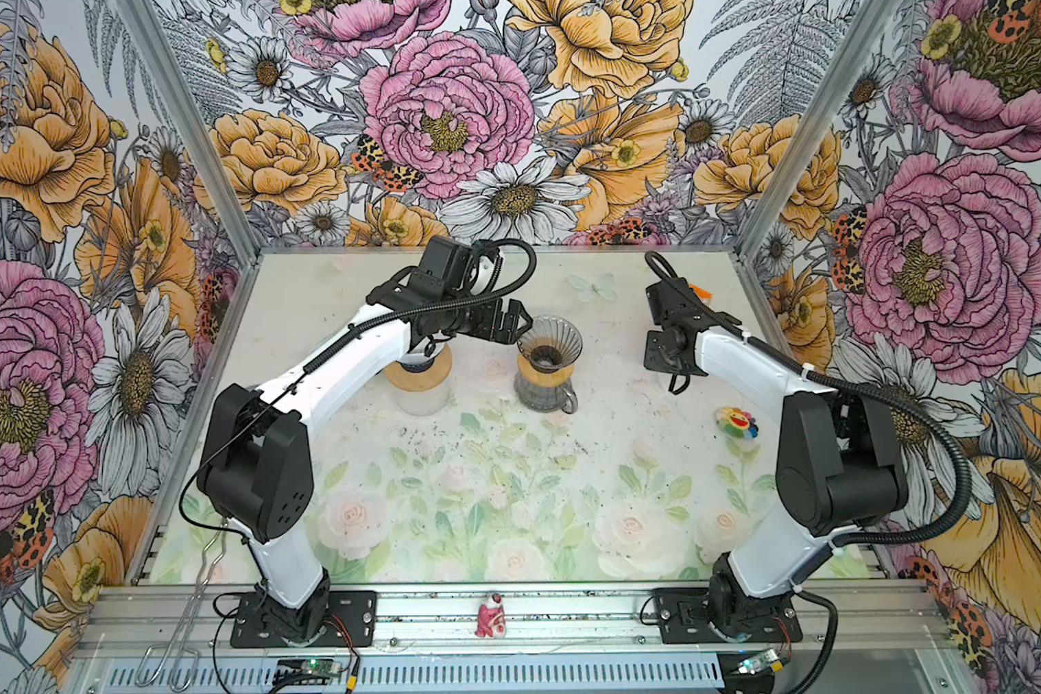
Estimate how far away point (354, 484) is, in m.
0.886
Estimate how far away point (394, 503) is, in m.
0.863
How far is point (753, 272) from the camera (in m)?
1.263
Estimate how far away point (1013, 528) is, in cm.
66.0
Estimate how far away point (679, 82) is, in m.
0.968
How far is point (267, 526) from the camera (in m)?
0.469
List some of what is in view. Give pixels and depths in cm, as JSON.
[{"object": "pink small figurine", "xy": [492, 617], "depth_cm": 71.8}]
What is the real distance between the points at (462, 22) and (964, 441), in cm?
98.5
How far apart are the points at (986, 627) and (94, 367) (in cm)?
129.0
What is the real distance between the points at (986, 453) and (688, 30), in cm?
76.5
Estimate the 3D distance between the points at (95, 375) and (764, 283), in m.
1.320
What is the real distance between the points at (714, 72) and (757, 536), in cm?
78.1
